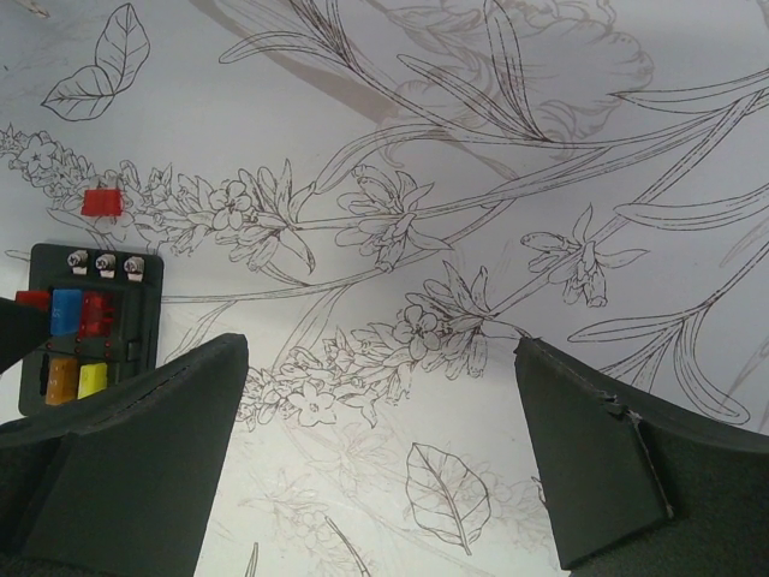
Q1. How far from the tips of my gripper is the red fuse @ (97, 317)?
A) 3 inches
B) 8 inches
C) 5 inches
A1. C)

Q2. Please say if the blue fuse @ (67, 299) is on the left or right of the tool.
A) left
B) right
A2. A)

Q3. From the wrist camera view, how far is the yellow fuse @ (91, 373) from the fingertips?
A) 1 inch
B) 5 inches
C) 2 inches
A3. B)

